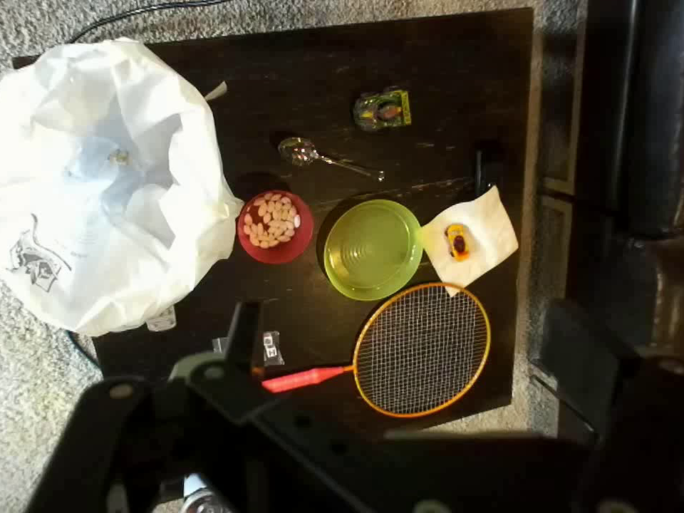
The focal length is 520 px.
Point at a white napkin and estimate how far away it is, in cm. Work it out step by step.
Position in the image: (489, 220)
Opposite edges: (431, 262), (509, 219)
Span in the image = √((509 - 431)² + (262 - 219)²) = 89 px
Real span ≈ 16.7 cm
Depth = focal length × real span / span in the image = 520 × 16.7 / 89 = 97.6 cm
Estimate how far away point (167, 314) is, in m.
0.870
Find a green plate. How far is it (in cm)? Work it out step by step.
Position in the image: (372, 249)
Opposite edges: (372, 199), (372, 301)
Span in the image = 301 - 199 = 102 px
Real span ≈ 18.4 cm
Depth = focal length × real span / span in the image = 520 × 18.4 / 102 = 93.8 cm
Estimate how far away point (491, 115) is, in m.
0.892
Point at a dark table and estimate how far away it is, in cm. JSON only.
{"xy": [303, 64], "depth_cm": 79.0}
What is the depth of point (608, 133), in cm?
109.7
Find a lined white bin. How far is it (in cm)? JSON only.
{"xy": [111, 193], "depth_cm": 58.2}
